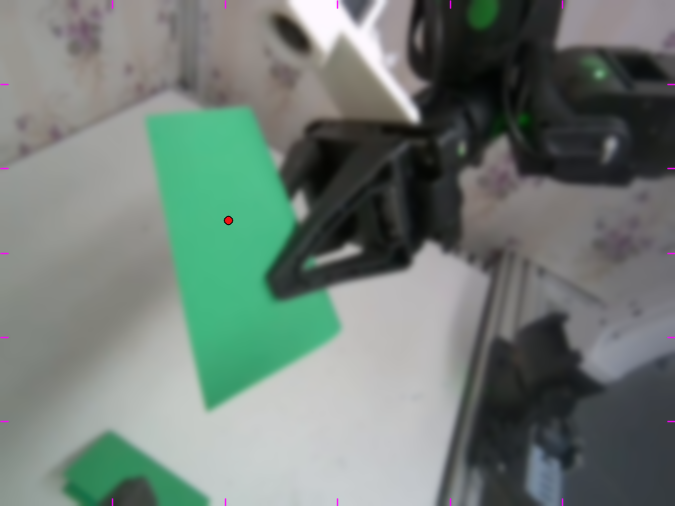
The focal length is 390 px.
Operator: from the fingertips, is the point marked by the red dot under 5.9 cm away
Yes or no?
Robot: No
